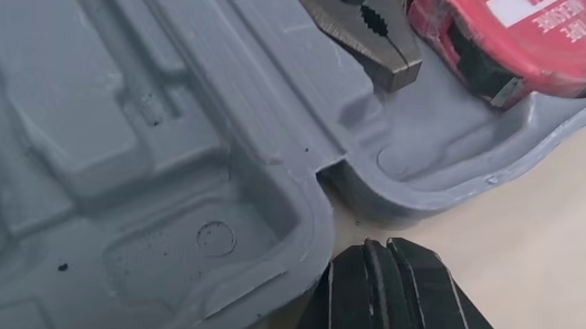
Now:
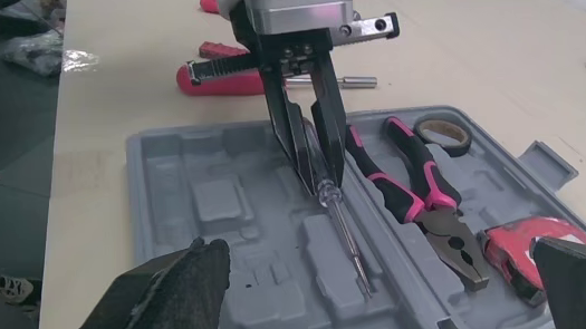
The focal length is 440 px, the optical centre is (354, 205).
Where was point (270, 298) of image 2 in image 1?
out of view
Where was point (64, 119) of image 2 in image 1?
out of view
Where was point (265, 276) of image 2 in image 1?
out of view
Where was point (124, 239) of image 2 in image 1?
out of view
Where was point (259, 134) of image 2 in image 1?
out of view
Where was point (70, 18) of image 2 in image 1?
out of view
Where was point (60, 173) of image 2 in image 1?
out of view
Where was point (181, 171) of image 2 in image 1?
out of view
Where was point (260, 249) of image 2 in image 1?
out of view
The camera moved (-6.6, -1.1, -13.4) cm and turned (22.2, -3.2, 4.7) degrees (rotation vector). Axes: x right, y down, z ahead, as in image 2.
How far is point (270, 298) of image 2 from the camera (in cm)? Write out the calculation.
Match in image 1: out of view, so can't triangulate
Depth by eye ≈ 20.0 cm
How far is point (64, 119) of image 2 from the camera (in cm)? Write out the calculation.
Match in image 1: out of view, so can't triangulate
Depth by eye ≈ 30.7 cm
